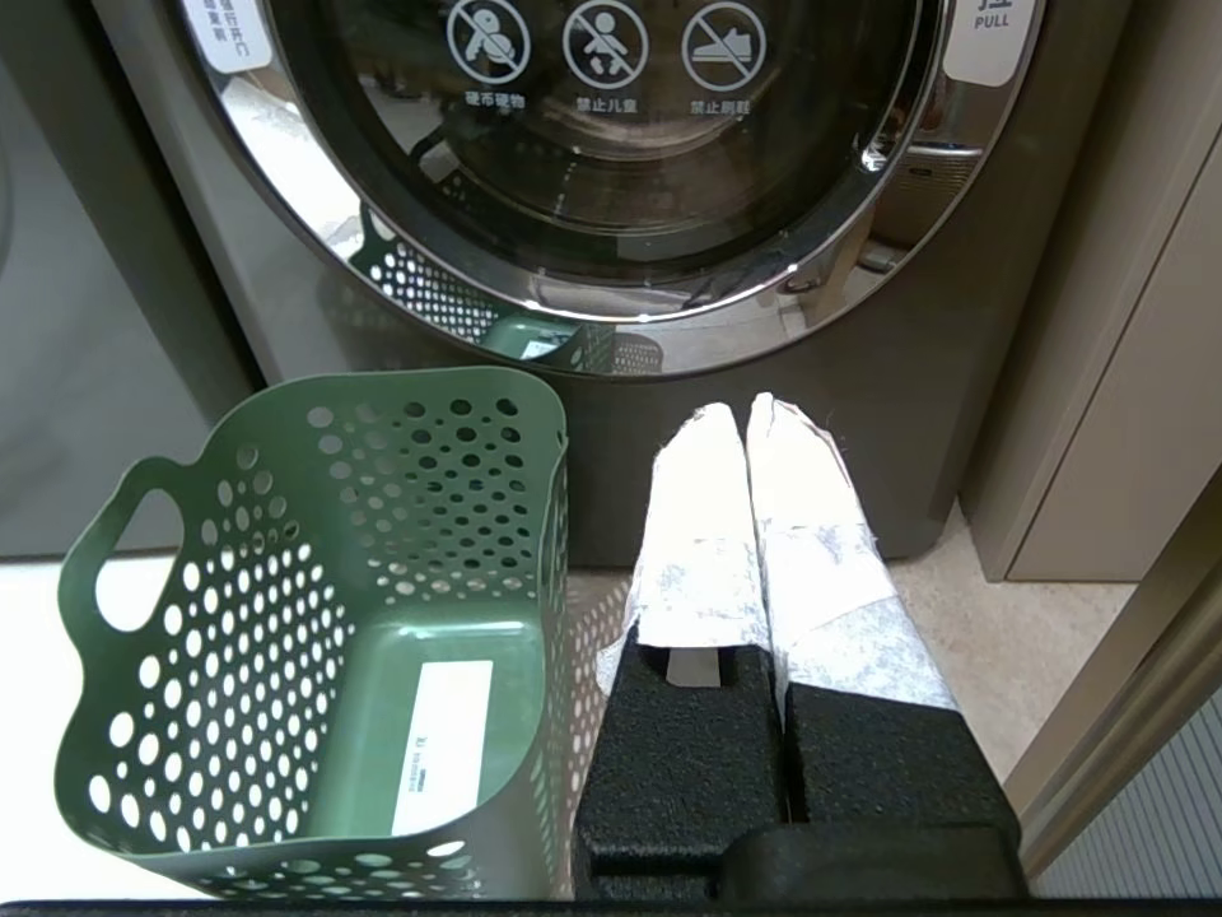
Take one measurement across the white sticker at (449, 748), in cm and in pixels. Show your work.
Actual size ~ 7.2 cm
Opposite edges: (408, 741), (483, 755)
Size in pixels = sqrt((483 - 408)**2 + (755 - 741)**2) = 76 px
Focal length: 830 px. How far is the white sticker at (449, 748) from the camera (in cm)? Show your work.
Distance = focal length * actual size / size in pixels = 830 * 7.2 / 76 = 78.6 cm
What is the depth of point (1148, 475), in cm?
77.2
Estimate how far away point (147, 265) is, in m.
0.674
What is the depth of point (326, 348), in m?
0.703
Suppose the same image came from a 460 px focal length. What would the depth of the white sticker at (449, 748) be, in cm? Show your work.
Distance = focal length * actual size / size in pixels = 460 * 7.2 / 76 = 43.6 cm
